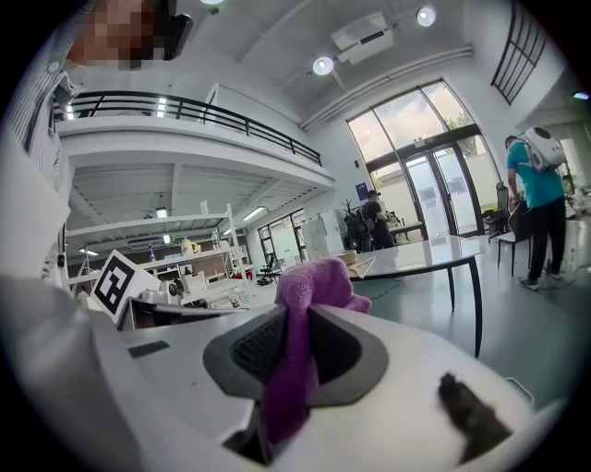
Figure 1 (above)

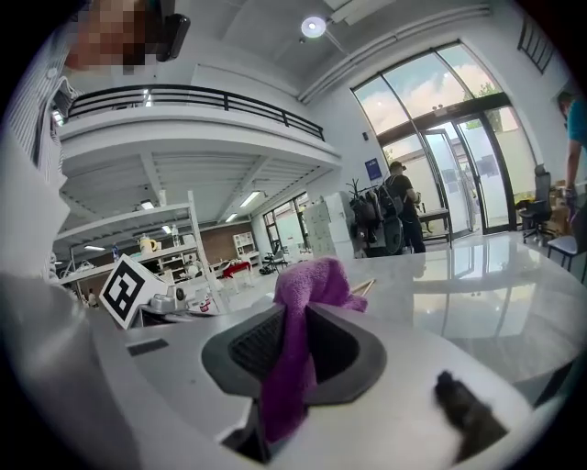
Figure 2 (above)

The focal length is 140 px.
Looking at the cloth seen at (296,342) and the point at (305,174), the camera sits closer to the cloth seen at (296,342).
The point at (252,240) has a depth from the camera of 5.58 meters.
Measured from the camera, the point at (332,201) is 3.29 meters away.
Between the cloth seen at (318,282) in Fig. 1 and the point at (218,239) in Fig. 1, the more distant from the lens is the point at (218,239) in Fig. 1.
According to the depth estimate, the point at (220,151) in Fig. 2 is 2.00 meters from the camera.
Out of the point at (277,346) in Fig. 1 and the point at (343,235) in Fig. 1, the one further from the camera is the point at (343,235) in Fig. 1.
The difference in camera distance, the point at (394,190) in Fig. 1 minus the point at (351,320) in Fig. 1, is 3.24 meters.
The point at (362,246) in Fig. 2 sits 2.97 meters from the camera.
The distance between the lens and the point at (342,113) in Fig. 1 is 3.54 meters.
